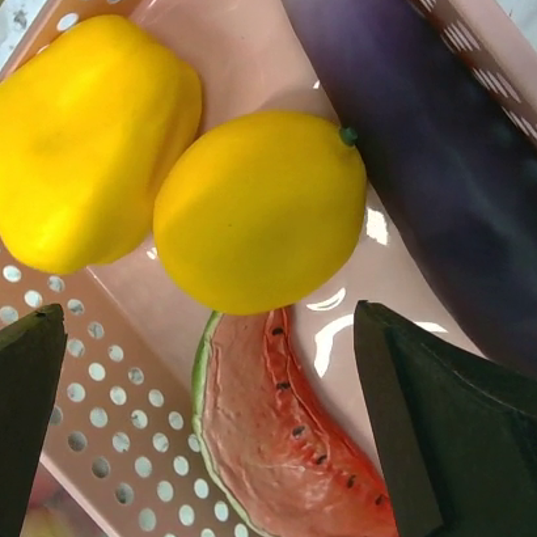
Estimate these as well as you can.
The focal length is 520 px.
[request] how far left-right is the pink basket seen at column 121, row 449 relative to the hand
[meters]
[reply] 0.043m to the left.
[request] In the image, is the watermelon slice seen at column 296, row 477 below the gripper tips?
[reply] Yep.
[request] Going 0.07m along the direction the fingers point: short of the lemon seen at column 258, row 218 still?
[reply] nope
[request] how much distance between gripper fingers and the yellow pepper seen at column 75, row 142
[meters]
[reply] Close to 0.075m.
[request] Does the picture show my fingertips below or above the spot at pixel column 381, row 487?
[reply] The fingertips appear above the spot at pixel column 381, row 487 in the picture.
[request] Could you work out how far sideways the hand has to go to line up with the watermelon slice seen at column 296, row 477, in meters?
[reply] 0.035m to the right, approximately.
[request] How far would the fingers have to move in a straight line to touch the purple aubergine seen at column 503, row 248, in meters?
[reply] approx 0.089m
